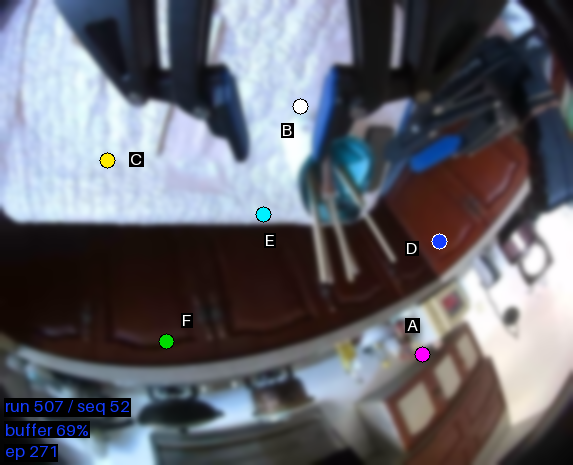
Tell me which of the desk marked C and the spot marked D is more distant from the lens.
The spot marked D
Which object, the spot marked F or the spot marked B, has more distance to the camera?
The spot marked F
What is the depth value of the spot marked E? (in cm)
Roughly 40.0 cm
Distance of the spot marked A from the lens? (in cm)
Roughly 116.9 cm
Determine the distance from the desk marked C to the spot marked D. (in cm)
Roughly 141.0 cm
